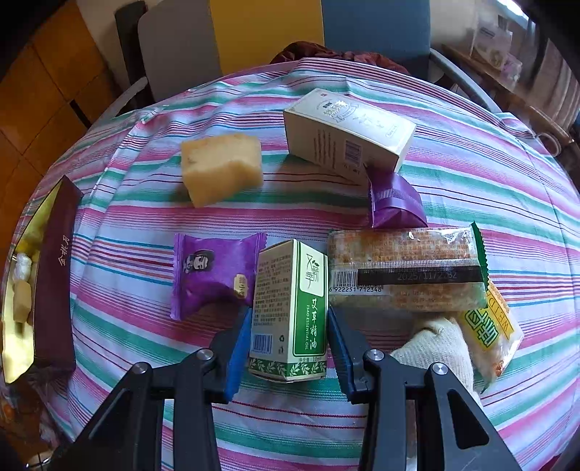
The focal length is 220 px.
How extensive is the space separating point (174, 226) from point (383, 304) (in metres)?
0.171

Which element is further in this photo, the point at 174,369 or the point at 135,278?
the point at 135,278

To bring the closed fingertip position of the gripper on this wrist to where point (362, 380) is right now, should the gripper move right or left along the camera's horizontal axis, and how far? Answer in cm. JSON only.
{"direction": "right", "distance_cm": 2.5}

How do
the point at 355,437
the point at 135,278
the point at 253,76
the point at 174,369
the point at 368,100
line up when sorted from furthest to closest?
the point at 253,76
the point at 368,100
the point at 135,278
the point at 355,437
the point at 174,369

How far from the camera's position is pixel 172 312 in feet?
0.407

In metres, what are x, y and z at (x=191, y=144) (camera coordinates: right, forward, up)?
(-0.088, 0.171, 0.099)

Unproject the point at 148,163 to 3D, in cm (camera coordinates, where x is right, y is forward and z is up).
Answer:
(-17.2, 21.7, 10.9)

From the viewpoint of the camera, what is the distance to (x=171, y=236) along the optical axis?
17.2 cm

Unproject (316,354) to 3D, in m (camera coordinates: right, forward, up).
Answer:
(0.014, 0.100, -0.049)

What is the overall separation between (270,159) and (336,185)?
6.7 cm

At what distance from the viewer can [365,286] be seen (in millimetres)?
116

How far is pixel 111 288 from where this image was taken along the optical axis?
15.6 centimetres

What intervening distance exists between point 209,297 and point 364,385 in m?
0.096

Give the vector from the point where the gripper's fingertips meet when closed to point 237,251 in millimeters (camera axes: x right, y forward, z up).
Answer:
(-31, 0, 37)

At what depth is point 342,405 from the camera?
0.110 m

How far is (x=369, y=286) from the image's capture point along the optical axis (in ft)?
0.378

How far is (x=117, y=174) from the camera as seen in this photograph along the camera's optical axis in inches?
9.20

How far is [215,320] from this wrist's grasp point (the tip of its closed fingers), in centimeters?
5.3

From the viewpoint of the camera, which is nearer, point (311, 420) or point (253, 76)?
point (311, 420)

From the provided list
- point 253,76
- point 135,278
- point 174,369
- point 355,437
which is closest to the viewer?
point 174,369

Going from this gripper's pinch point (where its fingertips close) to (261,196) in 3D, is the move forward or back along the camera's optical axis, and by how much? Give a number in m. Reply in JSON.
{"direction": "forward", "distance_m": 0.050}

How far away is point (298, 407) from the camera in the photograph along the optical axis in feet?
0.368

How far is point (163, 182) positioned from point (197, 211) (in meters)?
0.066

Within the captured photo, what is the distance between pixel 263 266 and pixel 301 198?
0.258ft

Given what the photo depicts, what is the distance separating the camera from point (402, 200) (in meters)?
0.122

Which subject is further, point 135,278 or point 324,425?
point 135,278

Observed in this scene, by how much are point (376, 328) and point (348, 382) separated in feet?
0.225
